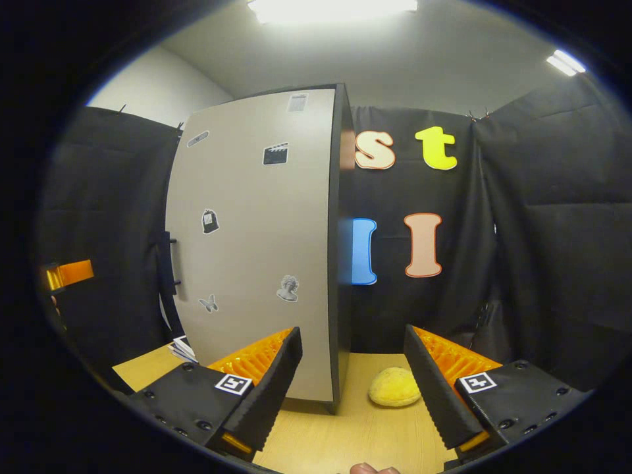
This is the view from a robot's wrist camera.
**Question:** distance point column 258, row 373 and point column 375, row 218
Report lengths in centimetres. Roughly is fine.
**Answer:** That's roughly 85 cm.

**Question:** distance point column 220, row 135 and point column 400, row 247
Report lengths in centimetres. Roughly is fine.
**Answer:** That's roughly 80 cm.

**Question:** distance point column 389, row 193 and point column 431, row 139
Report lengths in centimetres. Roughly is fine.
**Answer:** That's roughly 42 cm.

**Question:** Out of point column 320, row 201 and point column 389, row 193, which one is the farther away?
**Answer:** Point column 389, row 193 sits farther back.

